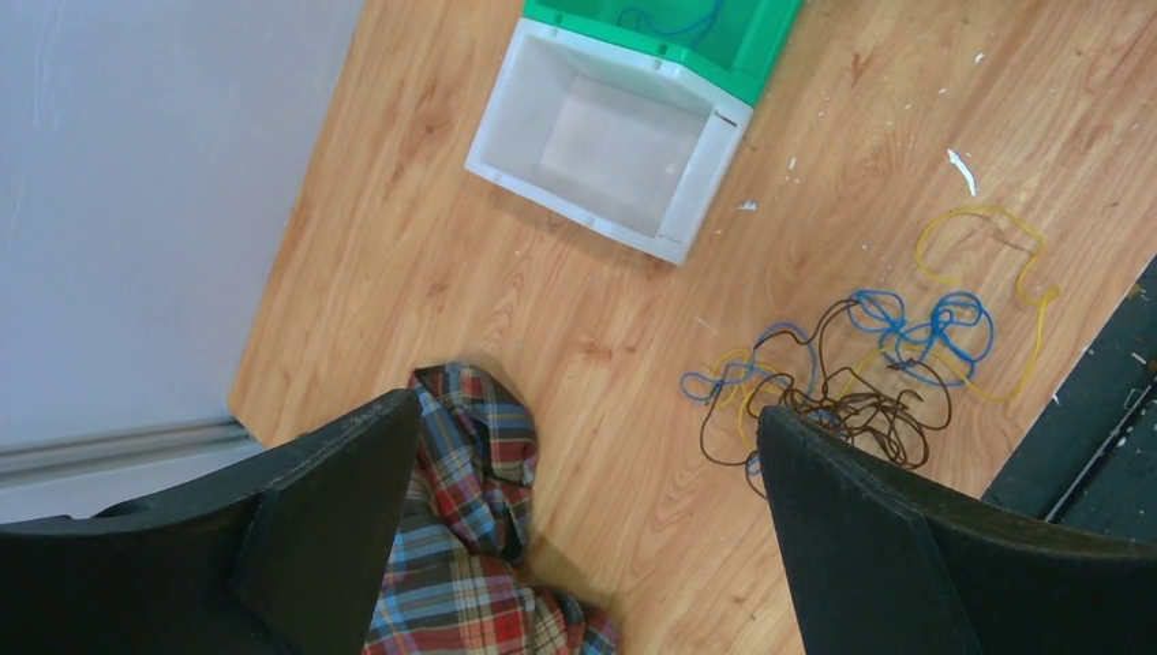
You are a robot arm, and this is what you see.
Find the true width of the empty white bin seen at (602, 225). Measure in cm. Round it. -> 12 centimeters
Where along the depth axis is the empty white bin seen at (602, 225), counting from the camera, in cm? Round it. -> 41 centimeters
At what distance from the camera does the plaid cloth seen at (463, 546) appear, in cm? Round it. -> 46 centimeters
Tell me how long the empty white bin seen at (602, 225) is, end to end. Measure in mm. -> 185 millimeters
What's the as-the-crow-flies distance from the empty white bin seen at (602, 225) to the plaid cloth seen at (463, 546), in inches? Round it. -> 11 inches
